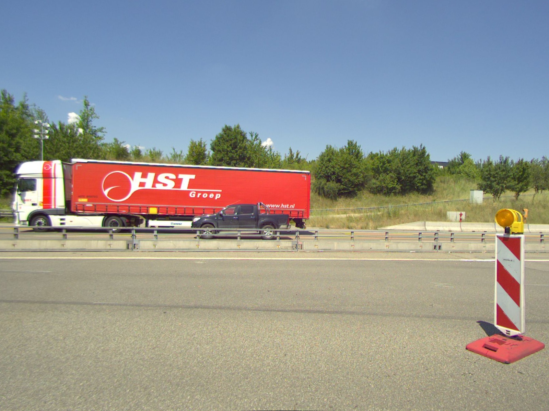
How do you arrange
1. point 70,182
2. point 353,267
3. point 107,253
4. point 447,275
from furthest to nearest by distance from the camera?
point 70,182 → point 107,253 → point 353,267 → point 447,275

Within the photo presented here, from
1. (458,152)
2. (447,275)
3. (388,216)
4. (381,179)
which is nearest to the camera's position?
(447,275)

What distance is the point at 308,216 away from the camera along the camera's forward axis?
59.1 ft

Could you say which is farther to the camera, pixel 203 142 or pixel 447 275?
pixel 203 142

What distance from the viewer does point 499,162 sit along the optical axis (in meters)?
38.3

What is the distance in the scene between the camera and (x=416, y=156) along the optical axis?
5488 cm

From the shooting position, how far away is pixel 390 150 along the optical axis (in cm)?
5441

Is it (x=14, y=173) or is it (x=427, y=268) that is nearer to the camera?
(x=427, y=268)

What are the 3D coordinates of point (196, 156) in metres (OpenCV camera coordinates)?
(-10.20, -6.29, 45.06)

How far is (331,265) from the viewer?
8582 millimetres

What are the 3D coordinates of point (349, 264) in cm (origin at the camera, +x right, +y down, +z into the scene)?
(200, 151, 895)

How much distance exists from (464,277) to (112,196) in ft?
60.1

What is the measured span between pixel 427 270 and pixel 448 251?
4993 millimetres

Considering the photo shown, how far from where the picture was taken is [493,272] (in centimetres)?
388

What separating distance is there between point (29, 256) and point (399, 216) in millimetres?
30282

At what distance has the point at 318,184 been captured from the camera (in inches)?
834

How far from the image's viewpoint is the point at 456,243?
14086 mm

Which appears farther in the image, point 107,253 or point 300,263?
point 107,253

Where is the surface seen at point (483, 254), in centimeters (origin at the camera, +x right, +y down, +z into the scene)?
(747, 169, 1176)

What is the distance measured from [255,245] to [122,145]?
35.4 m

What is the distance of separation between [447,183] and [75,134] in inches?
2208

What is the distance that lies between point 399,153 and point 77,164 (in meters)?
45.1

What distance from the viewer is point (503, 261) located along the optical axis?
378 centimetres
